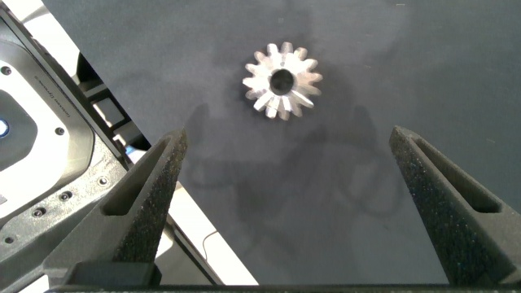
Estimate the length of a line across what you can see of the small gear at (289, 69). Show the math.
Physical size ≈ 4.0 cm
Endpoints: (264, 109), (303, 48)
Size in pixels = √((303 - 264)² + (109 - 48)²) = 72 px
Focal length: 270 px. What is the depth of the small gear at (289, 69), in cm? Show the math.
Depth = focal length × physical size / size in pixels = 270 × 4.0 / 72 = 15.0 cm
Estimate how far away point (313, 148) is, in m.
0.186
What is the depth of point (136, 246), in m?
0.076
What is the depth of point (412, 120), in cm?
17.4
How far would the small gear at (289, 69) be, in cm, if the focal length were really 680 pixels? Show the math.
Depth = focal length × physical size / size in pixels = 680 × 4.0 / 72 = 37.8 cm
